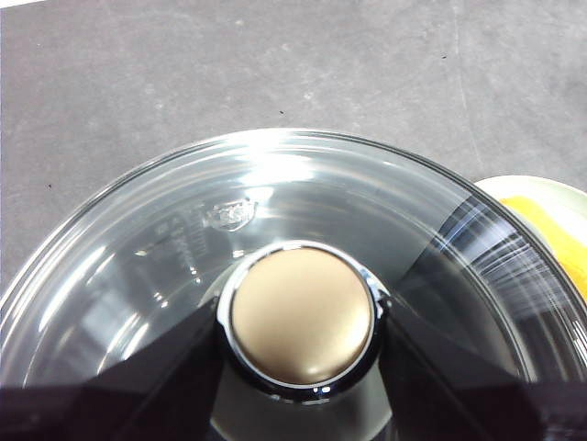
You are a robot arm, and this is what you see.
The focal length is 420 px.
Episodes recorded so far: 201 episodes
Would the lid at column 275, row 249 be more than 20 centimetres from the camera in this shot?
Answer:
nope
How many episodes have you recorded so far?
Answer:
201 episodes
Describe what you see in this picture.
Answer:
A clear glass lid with a round tan-topped knob sits on a grey surface between two dark gripper fingers, with a pale round dish holding something yellow partly visible at the right.
Which is farther away in this picture, the point at column 363, row 188 or the point at column 240, row 373? Reply in plain English.
Answer:
Of the point at column 363, row 188 and the point at column 240, row 373, the more remote from the camera is the point at column 363, row 188.
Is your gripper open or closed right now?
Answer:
My gripper is open partway, with its dark fingers on either side of the round knob.
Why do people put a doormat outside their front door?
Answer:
So that people can wipe dirt and water off their shoes before going inside.
